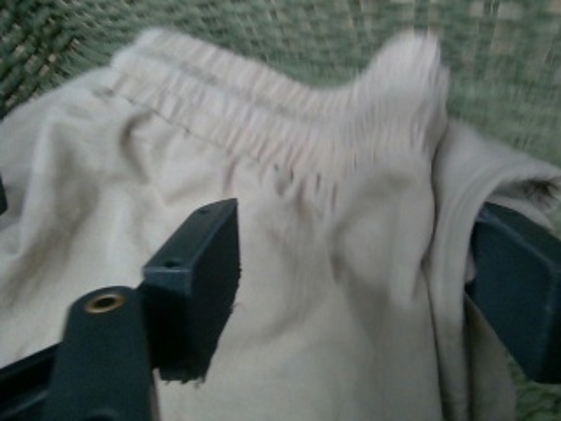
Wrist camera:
Prompt: does the surface at (475, 20) sit further than 6 cm away from the lens
Yes or no?
Response: yes

Prompt: does the surface at (269, 272) sit further than 20 cm away from the lens
Yes or no?
Response: no

Prompt: does the surface at (270, 360) sit further than 9 cm away from the lens
Yes or no?
Response: yes

Prompt: does the surface at (477, 304) sit further than 10 cm away from the lens
Yes or no?
Response: no

Prompt: does the surface at (65, 81) sit further than 70 cm away from the lens
Yes or no?
Response: no

